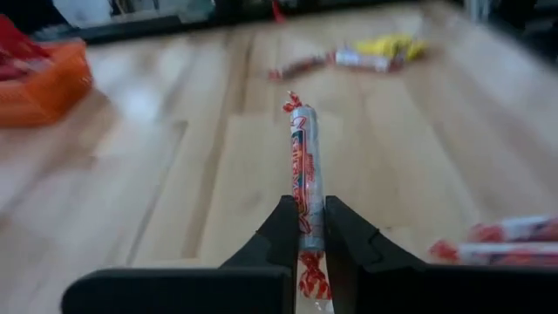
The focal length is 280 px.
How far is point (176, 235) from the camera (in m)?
0.19
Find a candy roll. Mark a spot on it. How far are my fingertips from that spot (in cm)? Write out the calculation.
Where the fingertips would meet: pixel (307, 209), depth: about 11.0 cm
Candy roll: pixel (535, 228), depth: about 15.0 cm
Forward = object depth - fingertip depth = 15.0 - 11.0 = 4.0 cm
Right of the fingertips: about 12.6 cm
Down from the fingertips: about 1.8 cm
Total distance = sqrt(forward^2 + right^2 + down^2) = sqrt(4.0^2 + 12.6^2 + 1.8^2) = 13.3 cm
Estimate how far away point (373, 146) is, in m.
0.23
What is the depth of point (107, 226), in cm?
20.2
